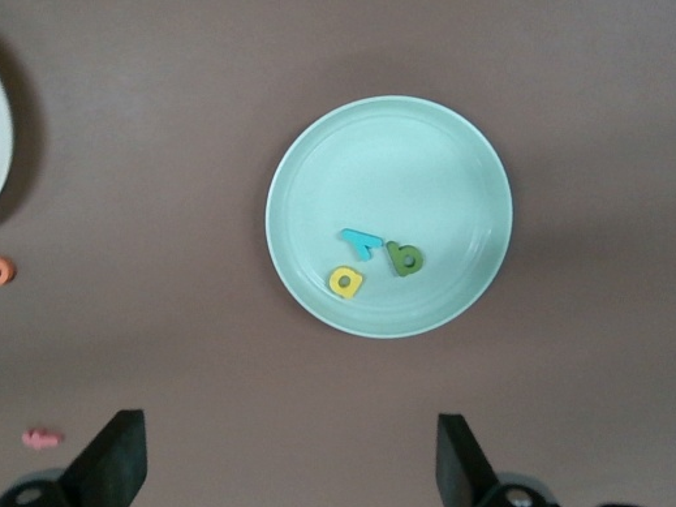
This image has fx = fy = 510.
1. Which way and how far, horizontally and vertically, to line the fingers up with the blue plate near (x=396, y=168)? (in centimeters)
6.9 centimeters to the right and 9.0 centimeters up, roughly.
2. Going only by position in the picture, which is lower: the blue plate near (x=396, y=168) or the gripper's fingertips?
The gripper's fingertips are lower in the picture.
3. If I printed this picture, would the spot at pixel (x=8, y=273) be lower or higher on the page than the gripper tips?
In the picture, the spot at pixel (x=8, y=273) appears higher than the gripper tips.
